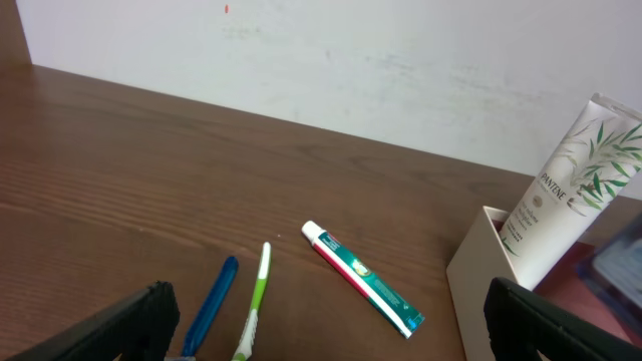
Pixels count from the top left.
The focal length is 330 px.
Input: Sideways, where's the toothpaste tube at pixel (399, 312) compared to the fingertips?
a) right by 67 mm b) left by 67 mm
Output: a)
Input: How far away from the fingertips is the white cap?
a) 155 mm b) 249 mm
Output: b)
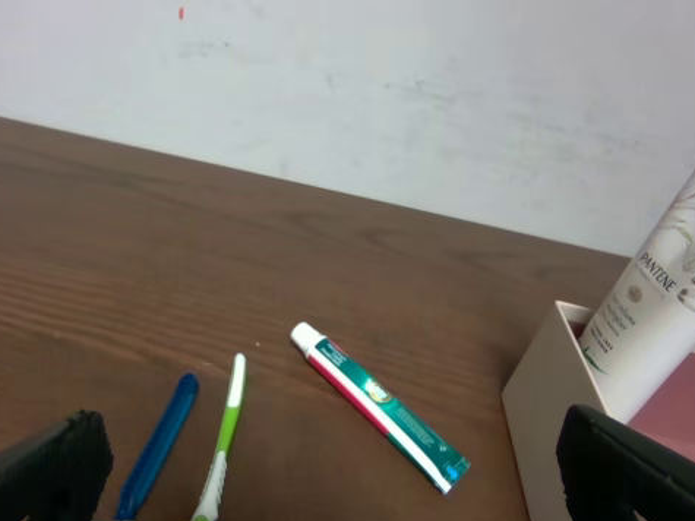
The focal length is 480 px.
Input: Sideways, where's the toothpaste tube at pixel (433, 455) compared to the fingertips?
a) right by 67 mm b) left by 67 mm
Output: a)
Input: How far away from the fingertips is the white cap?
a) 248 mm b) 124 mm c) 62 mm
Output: a)
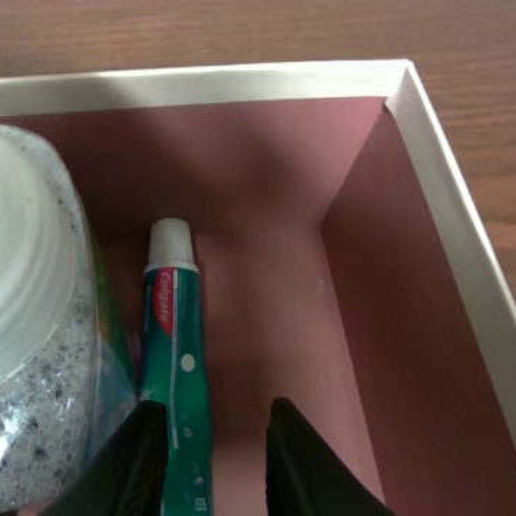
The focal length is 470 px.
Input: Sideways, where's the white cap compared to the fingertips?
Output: Left by 13 mm
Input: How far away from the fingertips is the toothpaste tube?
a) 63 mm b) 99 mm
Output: a)
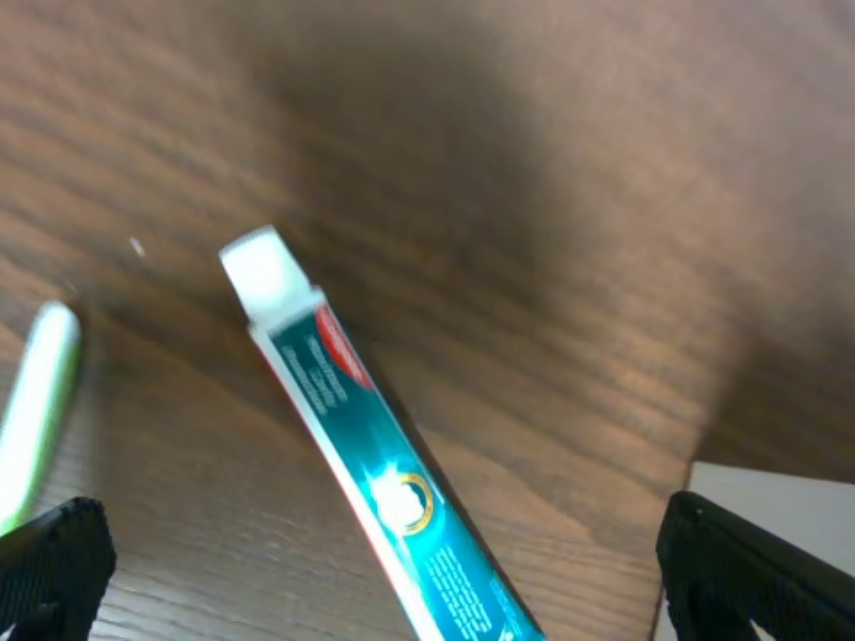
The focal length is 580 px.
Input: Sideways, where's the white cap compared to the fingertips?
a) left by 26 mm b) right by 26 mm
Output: a)
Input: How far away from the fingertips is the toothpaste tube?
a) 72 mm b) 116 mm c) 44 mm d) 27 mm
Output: a)
